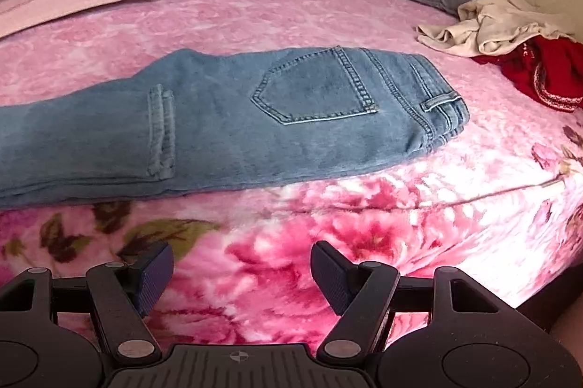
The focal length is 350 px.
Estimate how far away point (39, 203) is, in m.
0.303
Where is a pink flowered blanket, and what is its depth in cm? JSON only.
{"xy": [515, 197], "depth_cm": 29.2}
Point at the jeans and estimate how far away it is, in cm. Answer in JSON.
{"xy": [196, 123], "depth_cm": 38.1}
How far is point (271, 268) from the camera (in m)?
0.262
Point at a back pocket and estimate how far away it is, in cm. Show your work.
Position in the image: (319, 85)
Edges: (251, 96), (360, 79)
Apparent size = √((360 - 251)² + (96 - 79)²) = 110 px
Real size ≈ 13.0 cm
Distance = focal length · real size / apparent size = 350 · 13.0 / 110 = 41.4 cm
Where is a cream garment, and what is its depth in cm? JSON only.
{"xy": [494, 23], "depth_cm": 52.7}
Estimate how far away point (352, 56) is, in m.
0.408
